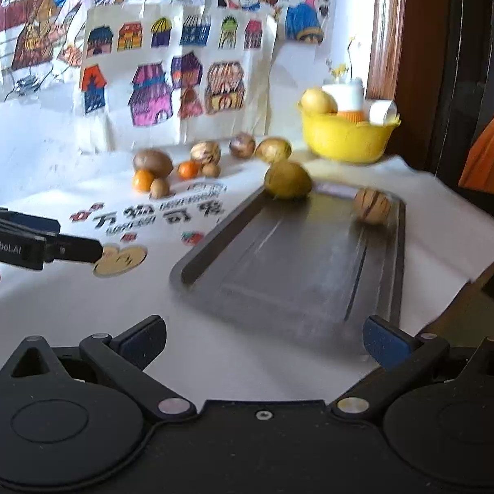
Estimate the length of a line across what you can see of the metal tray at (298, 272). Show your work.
Actual size ~ 20.8 cm
Opposite edges: (200, 242), (402, 280)
Apparent size = sqrt((402 - 200)**2 + (280 - 242)**2) = 206 px
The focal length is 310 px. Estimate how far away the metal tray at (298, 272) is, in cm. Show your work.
Distance = focal length * actual size / apparent size = 310 * 20.8 / 206 = 31.3 cm
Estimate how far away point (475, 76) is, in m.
0.585
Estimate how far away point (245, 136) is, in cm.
54.6
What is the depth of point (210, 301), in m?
0.261
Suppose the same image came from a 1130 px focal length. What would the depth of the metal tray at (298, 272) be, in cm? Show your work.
Distance = focal length * actual size / apparent size = 1130 * 20.8 / 206 = 114.1 cm
